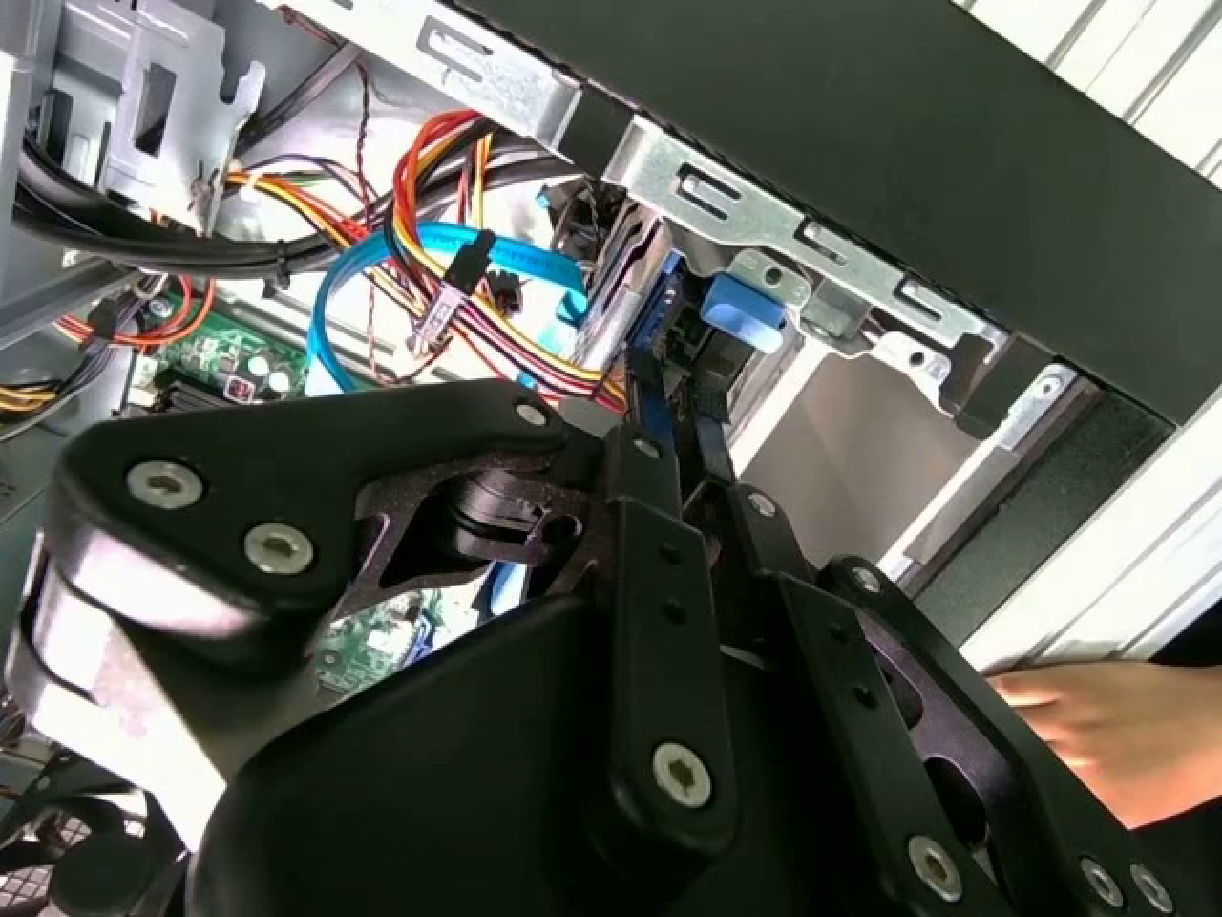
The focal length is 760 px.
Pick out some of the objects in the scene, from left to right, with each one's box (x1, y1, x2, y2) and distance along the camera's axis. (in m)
1. black cable: [13, 122, 573, 279], 0.192 m
2. silver metal bracket: [101, 0, 265, 233], 0.219 m
3. green circuit board: [132, 313, 307, 403], 0.312 m
4. black cable: [235, 42, 361, 157], 0.259 m
5. silver metal bracket: [262, 0, 580, 149], 0.122 m
6. green circuit board: [317, 592, 437, 695], 0.389 m
7. black cable: [430, 128, 548, 181], 0.220 m
8. silver metal bracket: [603, 117, 1006, 350], 0.131 m
9. blue plastic latch: [701, 273, 785, 353], 0.150 m
10. silver metal bracket: [878, 363, 1079, 581], 0.159 m

